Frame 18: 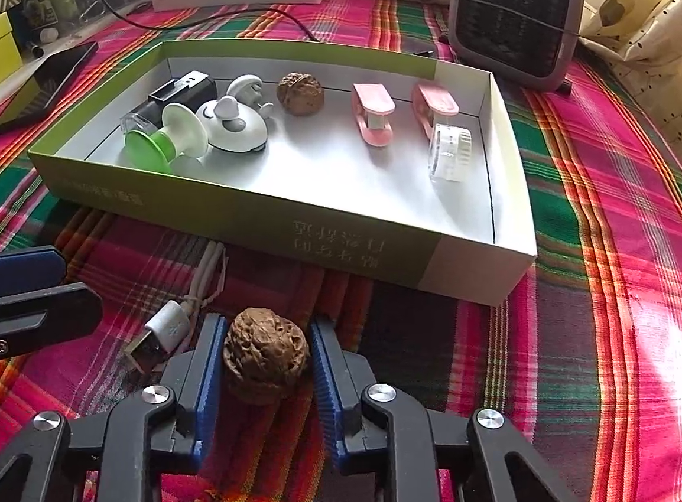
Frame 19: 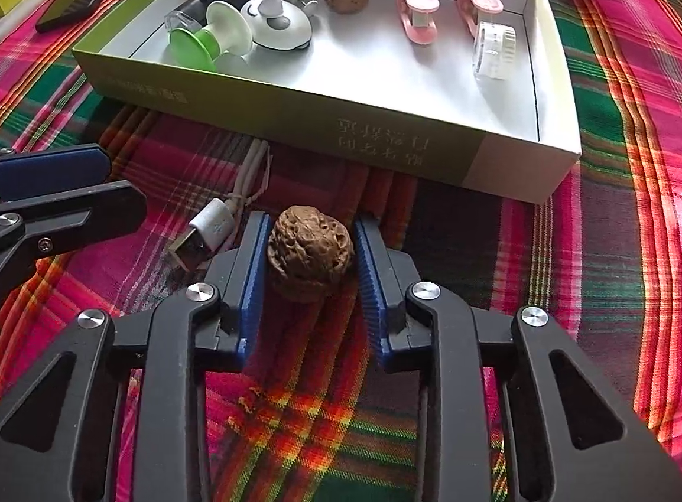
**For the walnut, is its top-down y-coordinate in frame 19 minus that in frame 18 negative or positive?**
negative

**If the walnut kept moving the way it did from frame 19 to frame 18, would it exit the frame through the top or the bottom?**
the bottom

